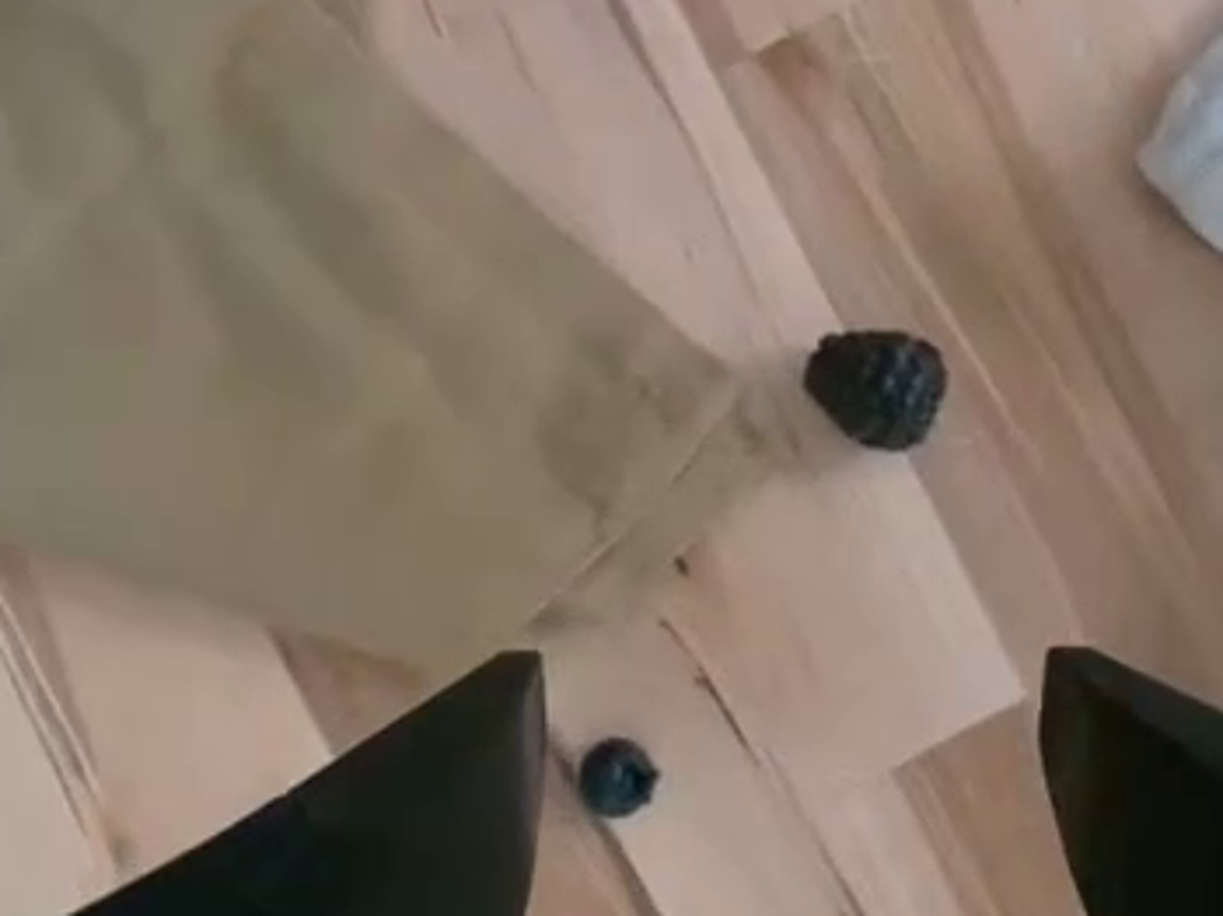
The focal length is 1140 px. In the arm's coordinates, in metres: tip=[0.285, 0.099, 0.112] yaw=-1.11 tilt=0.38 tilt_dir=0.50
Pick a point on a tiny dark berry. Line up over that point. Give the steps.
Tiny dark berry: at (616, 784)
Spot straight below the gripper: (762, 603)
Error right in the image ≈ -0.029 m
Error up in the image ≈ -0.035 m
Image right, in the arm's axes = (cos(yaw), sin(yaw)) = (cos(-1.11), sin(-1.11)) = (0.445, -0.896)
Image up, in the arm's axes = (-sin(yaw), cos(yaw)) = (0.896, 0.445)
Move = error right × image right + error up × image up = -0.029 × (0.445, -0.896) + (-0.035) × (0.896, 0.445) = (-0.044, 0.010) m
Goal = tip + move = (0.285, 0.099) + (-0.044, 0.010) = (0.241, 0.109) m
Length of the move = √((-0.044)² + 0.010²) = 0.045 m
Lined up before the move (within 0.02 m)? 0.045 ≥ 0.02, so no
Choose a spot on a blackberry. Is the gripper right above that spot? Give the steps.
Blackberry: at (878, 393)
Spot straight below the gripper: (762, 603)
Error right in the image ≈ 0.021 m
Error up in the image ≈ 0.041 m
Image right, in the arm's axes = (cos(yaw), sin(yaw)) = (cos(-1.11), sin(-1.11)) = (0.445, -0.896)
Image up, in the arm's axes = (-sin(yaw), cos(yaw)) = (0.896, 0.445)
Move = error right × image right + error up × image up = 0.021 × (0.445, -0.896) + 0.041 × (0.896, 0.445) = (0.046, -0.001) m
Goal = tip + move = (0.285, 0.099) + (0.046, -0.001) = (0.331, 0.098) m
Length of the move = √(0.046² + (-0.001)²) = 0.046 m
Lined up (within 0.02 m)? 0.046 ≥ 0.02, so no
